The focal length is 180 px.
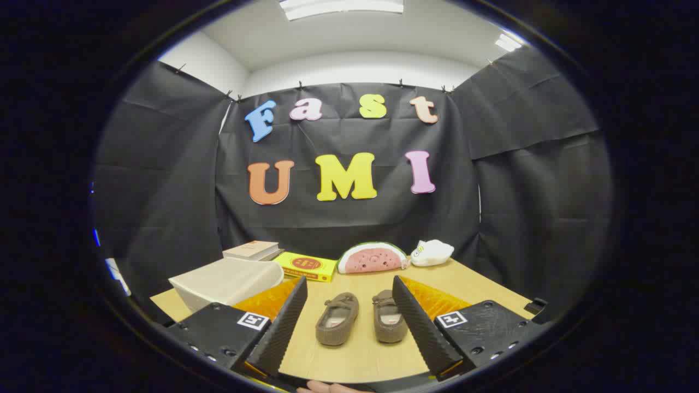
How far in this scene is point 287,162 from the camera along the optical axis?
1.05 m

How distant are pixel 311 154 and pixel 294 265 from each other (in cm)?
75.2

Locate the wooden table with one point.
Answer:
(360, 355)

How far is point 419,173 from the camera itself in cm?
102.6

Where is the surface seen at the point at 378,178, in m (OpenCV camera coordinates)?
(0.143, -0.146, 1.039)

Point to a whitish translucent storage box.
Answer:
(226, 283)

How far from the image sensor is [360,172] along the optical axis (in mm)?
1041

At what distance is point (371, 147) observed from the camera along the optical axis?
105.3cm

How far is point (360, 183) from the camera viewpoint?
40.79 inches

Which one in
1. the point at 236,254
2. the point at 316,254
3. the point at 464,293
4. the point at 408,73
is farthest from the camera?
the point at 408,73

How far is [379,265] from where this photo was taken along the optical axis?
68.8 centimetres

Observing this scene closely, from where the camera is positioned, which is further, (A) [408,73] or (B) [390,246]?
(A) [408,73]

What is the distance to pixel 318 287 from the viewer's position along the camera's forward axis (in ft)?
1.85

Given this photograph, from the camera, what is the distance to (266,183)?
1.04 m

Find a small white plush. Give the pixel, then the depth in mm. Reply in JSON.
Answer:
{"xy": [431, 253], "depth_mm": 672}

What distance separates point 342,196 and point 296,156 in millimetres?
421

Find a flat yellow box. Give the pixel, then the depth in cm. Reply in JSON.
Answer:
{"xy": [307, 266], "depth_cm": 65.9}

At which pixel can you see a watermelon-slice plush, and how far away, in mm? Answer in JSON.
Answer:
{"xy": [372, 257], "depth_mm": 693}

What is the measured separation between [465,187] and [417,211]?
388 millimetres

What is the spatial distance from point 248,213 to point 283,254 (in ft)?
1.56

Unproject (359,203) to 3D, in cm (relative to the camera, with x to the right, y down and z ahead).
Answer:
(2.5, 2.9, 102.9)

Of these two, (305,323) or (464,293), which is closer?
(305,323)
